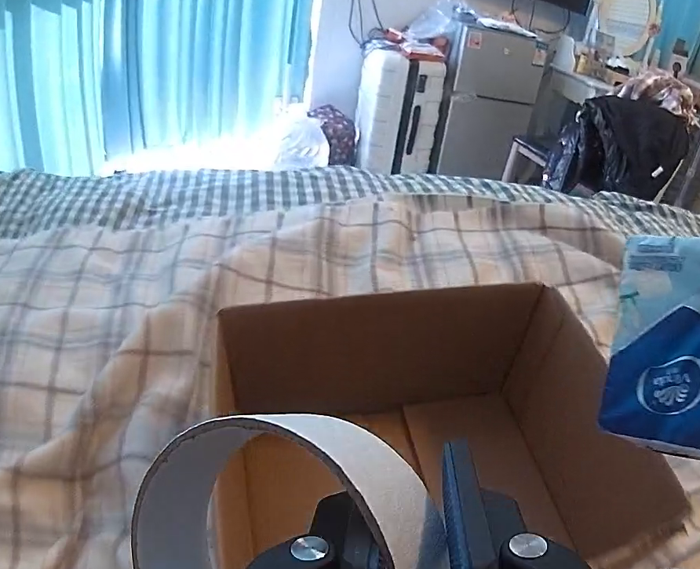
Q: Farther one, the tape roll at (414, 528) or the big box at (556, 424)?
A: big box
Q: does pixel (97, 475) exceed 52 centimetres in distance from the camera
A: no
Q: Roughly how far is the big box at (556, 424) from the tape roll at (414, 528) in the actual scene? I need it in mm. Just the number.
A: 248
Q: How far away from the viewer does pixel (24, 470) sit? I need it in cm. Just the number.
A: 24.8
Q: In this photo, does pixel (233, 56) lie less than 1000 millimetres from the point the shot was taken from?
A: no
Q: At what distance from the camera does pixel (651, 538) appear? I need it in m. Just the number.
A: 0.162
